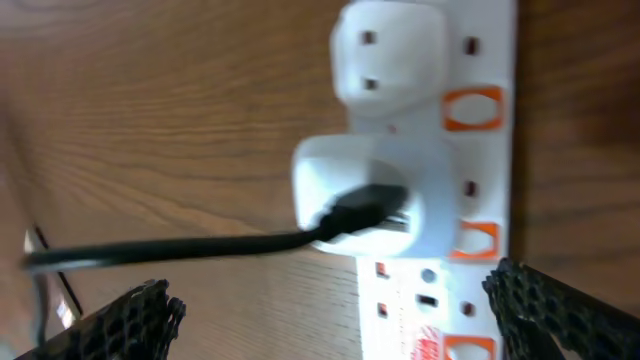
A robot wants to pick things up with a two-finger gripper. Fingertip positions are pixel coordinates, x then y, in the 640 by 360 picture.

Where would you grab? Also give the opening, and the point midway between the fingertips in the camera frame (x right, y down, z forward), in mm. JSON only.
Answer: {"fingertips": [[217, 183], [234, 285]], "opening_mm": 33, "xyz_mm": [-28, 18, 100]}

